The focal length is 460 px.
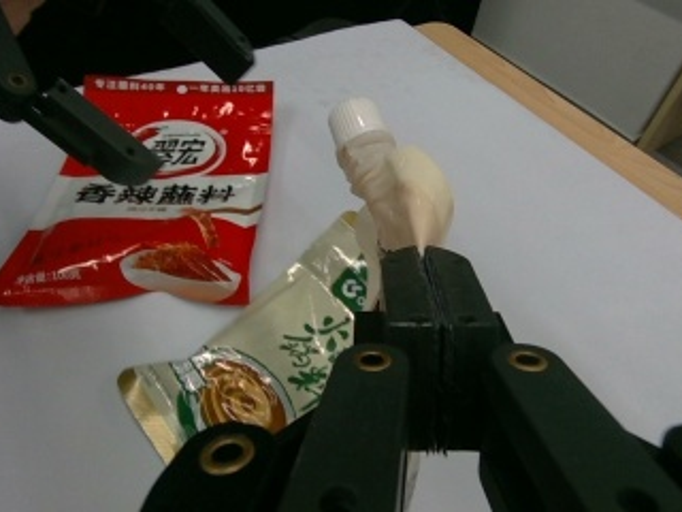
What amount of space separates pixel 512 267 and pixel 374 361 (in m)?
0.284

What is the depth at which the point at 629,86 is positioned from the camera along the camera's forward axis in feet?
4.285

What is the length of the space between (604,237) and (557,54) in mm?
1363

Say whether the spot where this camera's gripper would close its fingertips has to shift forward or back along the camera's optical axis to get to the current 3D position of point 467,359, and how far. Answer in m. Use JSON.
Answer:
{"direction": "back", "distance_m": 0.034}

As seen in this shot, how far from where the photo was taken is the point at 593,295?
1.037 feet

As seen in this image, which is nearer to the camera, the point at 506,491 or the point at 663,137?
the point at 506,491

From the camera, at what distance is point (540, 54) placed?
1496 mm

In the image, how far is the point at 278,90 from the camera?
0.462 metres

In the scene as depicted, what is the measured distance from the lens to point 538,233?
1.156ft

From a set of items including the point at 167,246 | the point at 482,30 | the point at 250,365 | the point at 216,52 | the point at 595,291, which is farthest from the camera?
the point at 482,30

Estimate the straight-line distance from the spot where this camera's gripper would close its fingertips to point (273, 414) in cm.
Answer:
16.2

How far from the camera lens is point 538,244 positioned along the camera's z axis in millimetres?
345

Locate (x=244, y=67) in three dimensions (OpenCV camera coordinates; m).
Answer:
(-0.046, -0.090, 0.226)

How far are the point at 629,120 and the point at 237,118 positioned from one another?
4.564 ft

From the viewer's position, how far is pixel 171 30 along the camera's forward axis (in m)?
0.221

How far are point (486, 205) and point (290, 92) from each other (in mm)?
226

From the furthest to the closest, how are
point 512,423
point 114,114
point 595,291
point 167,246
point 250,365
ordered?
point 114,114 → point 595,291 → point 167,246 → point 250,365 → point 512,423

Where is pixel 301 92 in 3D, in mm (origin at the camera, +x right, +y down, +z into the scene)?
(-38, -161, 462)

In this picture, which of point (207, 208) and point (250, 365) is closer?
point (250, 365)

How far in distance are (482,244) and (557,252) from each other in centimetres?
5.8

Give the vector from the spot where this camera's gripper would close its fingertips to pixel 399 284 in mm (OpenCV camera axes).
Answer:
(-7, -1, -20)

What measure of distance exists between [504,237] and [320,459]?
32.4 centimetres

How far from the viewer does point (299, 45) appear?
52.0 centimetres

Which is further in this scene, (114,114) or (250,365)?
(114,114)

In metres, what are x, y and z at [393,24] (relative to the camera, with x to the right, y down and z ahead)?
(0.065, -0.286, 0.565)

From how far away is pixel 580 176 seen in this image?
0.399 m

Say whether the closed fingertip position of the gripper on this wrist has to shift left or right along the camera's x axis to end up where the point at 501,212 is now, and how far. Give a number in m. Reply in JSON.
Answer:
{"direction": "right", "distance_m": 0.112}
